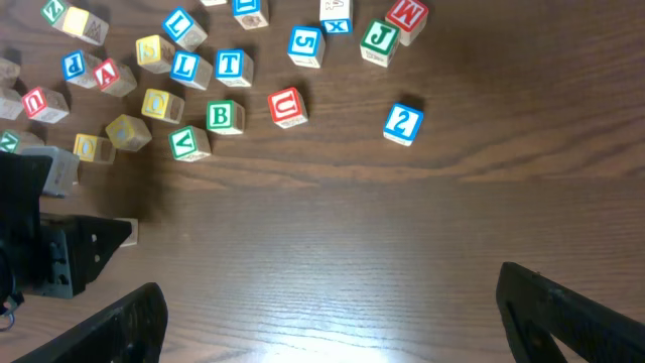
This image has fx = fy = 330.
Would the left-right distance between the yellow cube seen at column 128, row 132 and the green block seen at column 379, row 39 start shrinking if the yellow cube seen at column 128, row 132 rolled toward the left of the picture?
no
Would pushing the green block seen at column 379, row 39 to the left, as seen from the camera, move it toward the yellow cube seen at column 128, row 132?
yes
